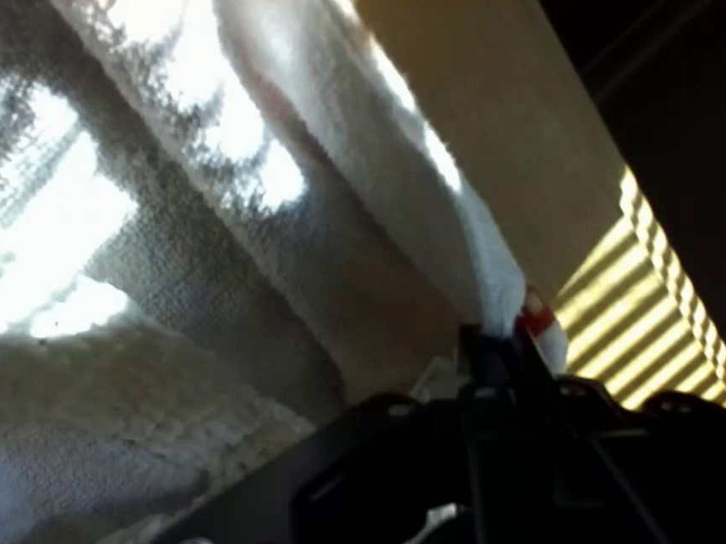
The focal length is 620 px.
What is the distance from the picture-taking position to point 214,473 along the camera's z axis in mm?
190

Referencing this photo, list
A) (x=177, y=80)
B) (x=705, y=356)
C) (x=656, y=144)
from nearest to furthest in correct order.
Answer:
1. (x=177, y=80)
2. (x=705, y=356)
3. (x=656, y=144)

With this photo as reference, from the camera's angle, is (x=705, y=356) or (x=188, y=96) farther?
(x=705, y=356)

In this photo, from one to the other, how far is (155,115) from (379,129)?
5.8cm

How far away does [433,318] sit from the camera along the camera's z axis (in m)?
0.199

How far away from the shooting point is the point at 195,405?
188 millimetres

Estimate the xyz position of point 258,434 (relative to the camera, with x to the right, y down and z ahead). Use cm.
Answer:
(-3.3, 5.1, 19.4)

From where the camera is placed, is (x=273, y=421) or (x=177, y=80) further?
(x=273, y=421)

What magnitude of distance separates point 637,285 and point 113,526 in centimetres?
20.2

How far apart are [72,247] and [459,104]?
0.386ft

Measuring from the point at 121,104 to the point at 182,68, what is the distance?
1.9 cm

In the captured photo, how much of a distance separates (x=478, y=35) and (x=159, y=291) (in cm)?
11.9

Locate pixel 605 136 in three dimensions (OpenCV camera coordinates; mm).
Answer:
(83, -47, 211)

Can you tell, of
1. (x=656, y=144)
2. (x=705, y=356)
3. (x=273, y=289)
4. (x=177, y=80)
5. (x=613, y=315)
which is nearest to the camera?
(x=177, y=80)

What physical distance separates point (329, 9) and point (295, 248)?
0.065 meters

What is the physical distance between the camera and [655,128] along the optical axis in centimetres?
81.2

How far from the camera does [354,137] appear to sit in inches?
6.80

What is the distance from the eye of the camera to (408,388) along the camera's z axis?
20.0cm

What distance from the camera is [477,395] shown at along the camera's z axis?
0.125 m

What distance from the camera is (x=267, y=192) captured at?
0.173 meters

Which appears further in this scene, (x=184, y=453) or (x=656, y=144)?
(x=656, y=144)

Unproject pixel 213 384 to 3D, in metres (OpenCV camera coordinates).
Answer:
(-0.045, 0.034, 0.190)

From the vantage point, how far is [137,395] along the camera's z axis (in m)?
0.182
